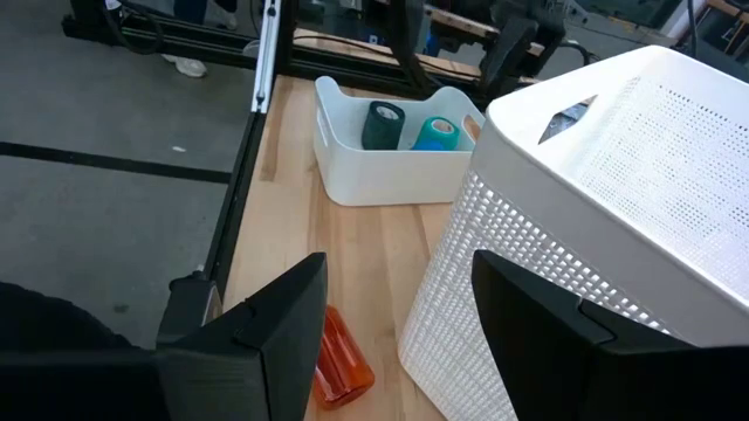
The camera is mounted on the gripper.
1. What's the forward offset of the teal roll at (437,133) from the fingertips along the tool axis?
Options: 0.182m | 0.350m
0.350m
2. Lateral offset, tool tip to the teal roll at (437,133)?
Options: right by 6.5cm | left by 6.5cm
right by 6.5cm
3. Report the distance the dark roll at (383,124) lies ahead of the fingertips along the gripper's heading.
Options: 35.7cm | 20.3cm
35.7cm
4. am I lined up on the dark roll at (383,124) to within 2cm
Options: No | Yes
Yes
